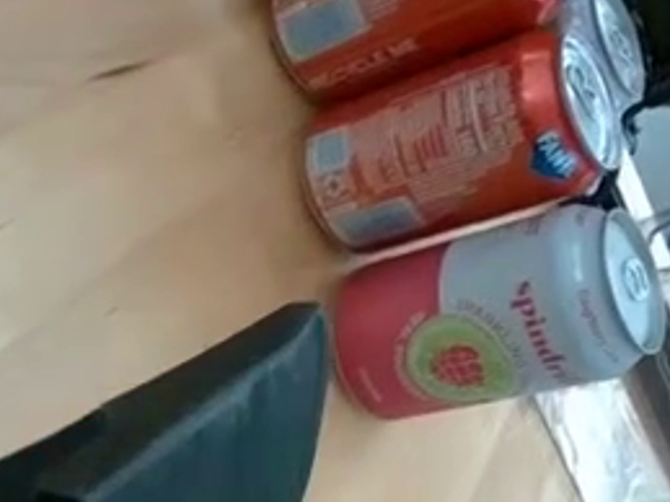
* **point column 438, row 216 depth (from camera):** 32.7cm.
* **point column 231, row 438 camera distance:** 8.3cm.
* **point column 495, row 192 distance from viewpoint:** 30.9cm.
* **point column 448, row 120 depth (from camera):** 31.0cm.
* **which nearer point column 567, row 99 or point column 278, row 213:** Point column 567, row 99.
